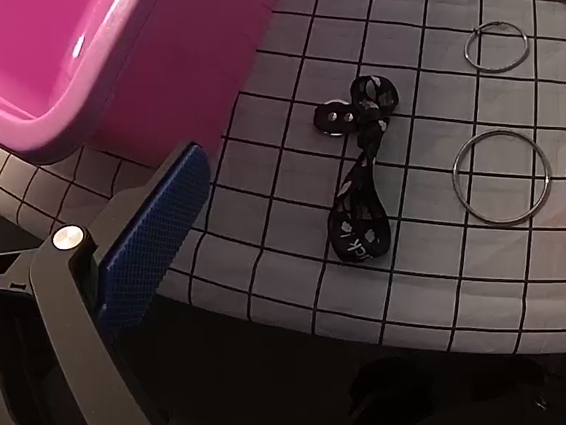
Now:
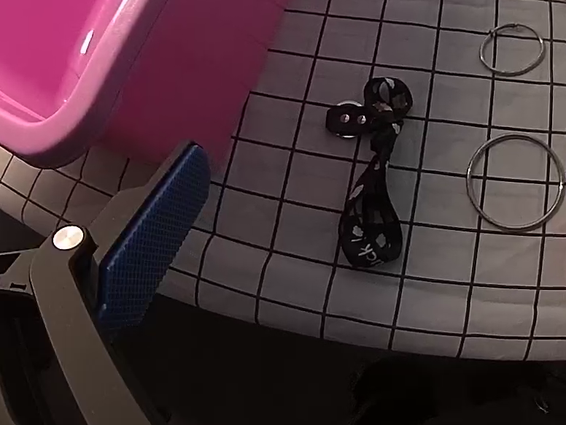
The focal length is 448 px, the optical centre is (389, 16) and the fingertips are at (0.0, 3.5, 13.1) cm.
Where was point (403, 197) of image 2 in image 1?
[391, 193]
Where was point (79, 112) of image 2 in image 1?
[69, 102]
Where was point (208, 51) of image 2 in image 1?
[197, 50]
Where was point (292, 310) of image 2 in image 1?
[283, 306]
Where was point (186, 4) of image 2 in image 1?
[174, 4]
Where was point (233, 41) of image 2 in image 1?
[222, 41]
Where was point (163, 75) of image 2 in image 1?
[152, 72]
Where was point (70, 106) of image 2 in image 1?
[63, 104]
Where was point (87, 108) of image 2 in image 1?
[76, 99]
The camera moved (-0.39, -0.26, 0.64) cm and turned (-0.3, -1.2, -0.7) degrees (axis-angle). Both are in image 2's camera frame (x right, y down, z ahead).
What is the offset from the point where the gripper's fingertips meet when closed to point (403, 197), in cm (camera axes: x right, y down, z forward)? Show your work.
Same point in image 1: (391, 193)
Lens distortion: small
Corrected for the turn = (391, 193) rotated by (0.3, 1.2, 0.7) degrees = (398, 190)
Parallax in y = 190 − 197 = -7 px, too small to triangulate
Depth by eye ≈ 29.8 cm
Right of the camera ≈ 1.0 cm
Down from the camera ≈ 12.8 cm
Offset = (right, down, depth) − fingertips = (1.0, 12.8, 29.8) − (0.0, 3.5, 13.1) = (1.0, 9.3, 16.7) cm
Between the fingers? no
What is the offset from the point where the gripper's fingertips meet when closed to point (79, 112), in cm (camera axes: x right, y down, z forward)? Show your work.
Same point in image 1: (69, 102)
Lens distortion: too large to triangulate
Depth by eye ≈ 13.9 cm
Right of the camera ≈ -11.9 cm
Down from the camera ≈ 3.7 cm
Offset = (right, down, depth) − fingertips = (-11.9, 3.7, 13.9) − (0.0, 3.5, 13.1) = (-11.9, 0.2, 0.8) cm
Between the fingers? no
